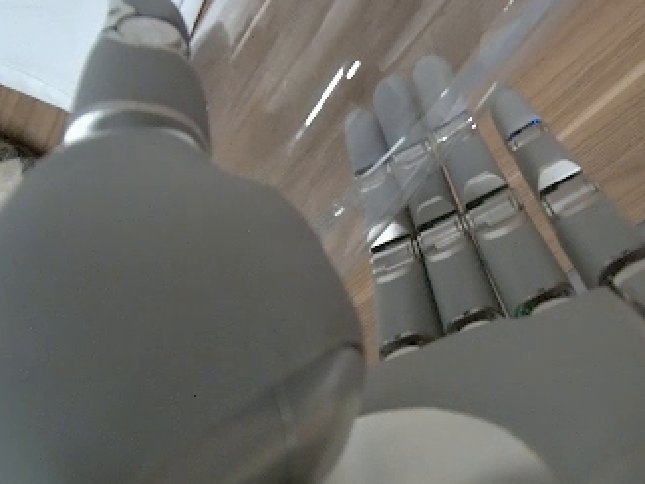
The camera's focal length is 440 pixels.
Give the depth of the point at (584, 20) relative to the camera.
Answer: Approximately 26.6cm.
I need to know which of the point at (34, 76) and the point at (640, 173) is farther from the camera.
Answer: The point at (640, 173).
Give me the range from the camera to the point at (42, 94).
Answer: Approximately 30.3cm.
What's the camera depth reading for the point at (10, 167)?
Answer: Approximately 31.6cm.
